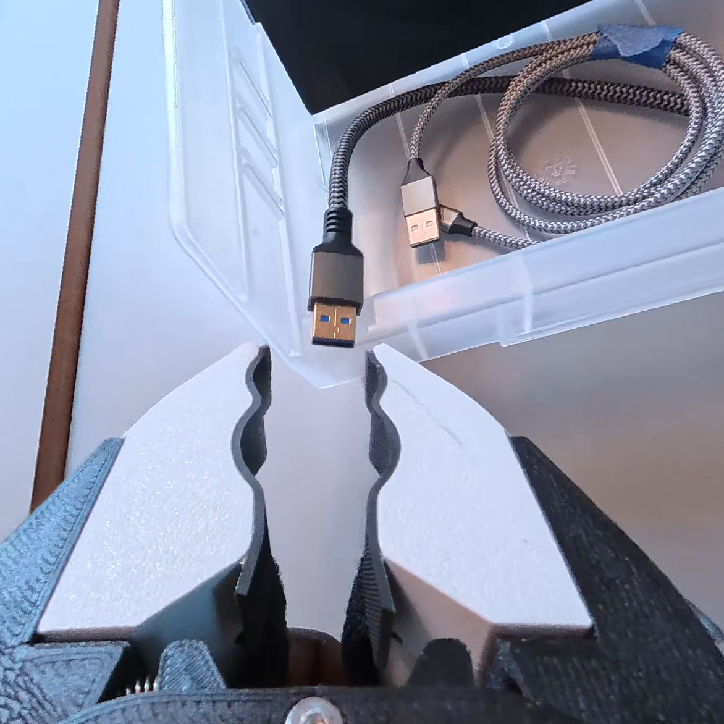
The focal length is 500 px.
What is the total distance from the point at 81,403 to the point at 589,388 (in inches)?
8.49

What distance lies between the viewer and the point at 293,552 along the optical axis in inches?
6.90

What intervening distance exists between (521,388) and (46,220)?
26.5cm

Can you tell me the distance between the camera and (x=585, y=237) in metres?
0.137

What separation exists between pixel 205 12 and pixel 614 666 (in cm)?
19.0

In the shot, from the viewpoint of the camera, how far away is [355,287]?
14.3 centimetres

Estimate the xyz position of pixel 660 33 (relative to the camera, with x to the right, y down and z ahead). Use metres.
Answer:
(0.100, -0.111, 0.187)

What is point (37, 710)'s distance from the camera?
1.95 inches

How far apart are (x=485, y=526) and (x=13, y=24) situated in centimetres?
48.1

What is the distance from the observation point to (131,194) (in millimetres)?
269

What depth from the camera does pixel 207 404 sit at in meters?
0.099

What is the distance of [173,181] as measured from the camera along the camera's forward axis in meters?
0.112

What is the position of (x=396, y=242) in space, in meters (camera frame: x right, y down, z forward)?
(0.013, -0.049, 0.212)

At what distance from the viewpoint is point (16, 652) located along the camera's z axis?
0.179ft

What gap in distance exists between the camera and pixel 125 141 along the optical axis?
0.943 ft

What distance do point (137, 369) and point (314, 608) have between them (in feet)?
0.438

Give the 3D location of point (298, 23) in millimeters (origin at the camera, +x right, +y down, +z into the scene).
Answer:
(-27, -135, 207)
